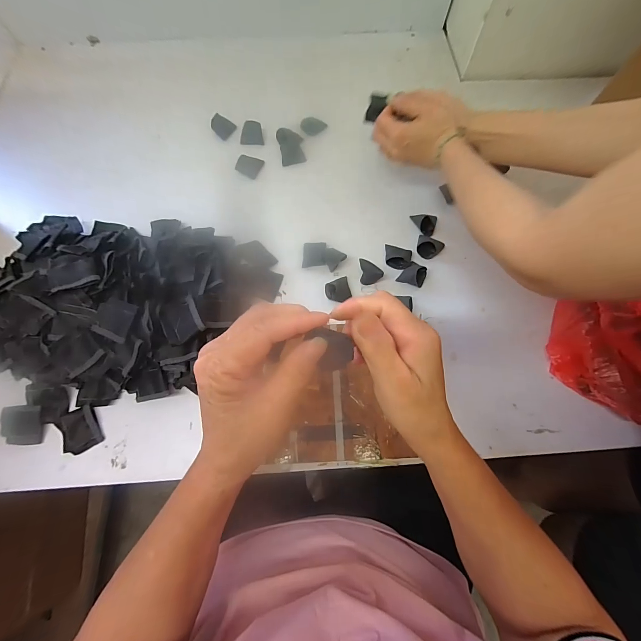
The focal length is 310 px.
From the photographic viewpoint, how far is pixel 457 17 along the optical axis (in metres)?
0.65

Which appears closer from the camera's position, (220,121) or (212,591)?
(212,591)

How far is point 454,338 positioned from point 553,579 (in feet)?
0.87

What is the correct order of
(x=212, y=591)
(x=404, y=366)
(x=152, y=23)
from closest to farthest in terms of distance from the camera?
(x=404, y=366), (x=212, y=591), (x=152, y=23)

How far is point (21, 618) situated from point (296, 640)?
36.25 inches

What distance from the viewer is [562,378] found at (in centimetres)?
41.3

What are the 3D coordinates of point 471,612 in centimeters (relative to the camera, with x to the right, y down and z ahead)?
(15.7, 30.2, 31.6)

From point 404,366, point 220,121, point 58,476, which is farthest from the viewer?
point 220,121

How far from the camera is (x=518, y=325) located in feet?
1.44

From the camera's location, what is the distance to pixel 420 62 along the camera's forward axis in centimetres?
63.9

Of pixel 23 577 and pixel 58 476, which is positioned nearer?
pixel 58 476

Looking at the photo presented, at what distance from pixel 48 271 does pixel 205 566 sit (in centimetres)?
39.1

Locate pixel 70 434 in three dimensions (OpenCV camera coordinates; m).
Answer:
(-0.319, 0.146, 0.390)

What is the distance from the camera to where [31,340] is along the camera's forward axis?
1.191 ft

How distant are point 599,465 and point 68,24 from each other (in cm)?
128.8

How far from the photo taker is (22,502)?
26.47 inches

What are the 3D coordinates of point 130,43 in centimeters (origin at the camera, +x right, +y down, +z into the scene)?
(-42.6, -62.2, 68.5)

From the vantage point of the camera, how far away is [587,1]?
620mm

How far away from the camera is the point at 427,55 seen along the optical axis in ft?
2.11

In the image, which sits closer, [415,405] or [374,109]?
[415,405]

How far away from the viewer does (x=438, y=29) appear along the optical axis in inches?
26.36

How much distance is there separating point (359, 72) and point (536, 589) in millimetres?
796

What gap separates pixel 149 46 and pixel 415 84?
0.60 metres
